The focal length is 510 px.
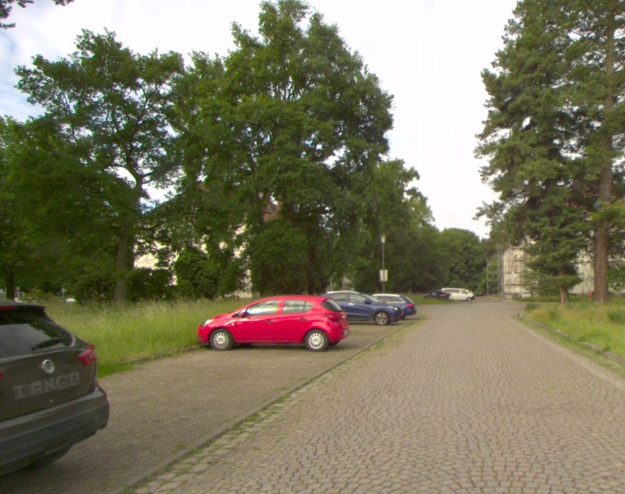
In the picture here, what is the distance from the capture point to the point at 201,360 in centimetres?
1353

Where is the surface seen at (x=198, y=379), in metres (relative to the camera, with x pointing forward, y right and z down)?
(10.64, -2.01, 2.60)

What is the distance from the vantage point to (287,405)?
8041 millimetres

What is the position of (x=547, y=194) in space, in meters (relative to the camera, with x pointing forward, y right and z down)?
(32.55, 16.19, -3.83)

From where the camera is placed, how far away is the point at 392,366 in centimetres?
1081

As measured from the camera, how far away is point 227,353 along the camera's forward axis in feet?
47.1

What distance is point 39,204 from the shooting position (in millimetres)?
34687

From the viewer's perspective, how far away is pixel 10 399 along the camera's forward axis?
428cm

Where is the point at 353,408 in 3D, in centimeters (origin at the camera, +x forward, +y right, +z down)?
(718, 62, 230)

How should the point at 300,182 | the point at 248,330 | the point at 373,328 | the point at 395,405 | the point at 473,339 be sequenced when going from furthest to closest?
the point at 300,182, the point at 373,328, the point at 473,339, the point at 248,330, the point at 395,405

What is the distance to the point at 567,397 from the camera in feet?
22.2

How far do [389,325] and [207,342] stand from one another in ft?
37.4

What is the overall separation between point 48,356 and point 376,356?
9.41 m

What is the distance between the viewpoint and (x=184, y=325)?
1638cm

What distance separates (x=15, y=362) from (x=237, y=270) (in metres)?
40.4

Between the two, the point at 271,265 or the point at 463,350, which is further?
the point at 271,265

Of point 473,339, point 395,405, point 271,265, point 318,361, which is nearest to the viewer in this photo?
point 395,405

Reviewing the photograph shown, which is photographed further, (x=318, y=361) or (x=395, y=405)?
(x=318, y=361)

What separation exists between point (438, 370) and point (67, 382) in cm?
694

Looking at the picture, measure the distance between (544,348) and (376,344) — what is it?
533cm

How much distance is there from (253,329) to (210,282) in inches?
1972

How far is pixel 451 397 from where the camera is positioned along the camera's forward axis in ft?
24.2

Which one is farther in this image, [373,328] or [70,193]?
[70,193]
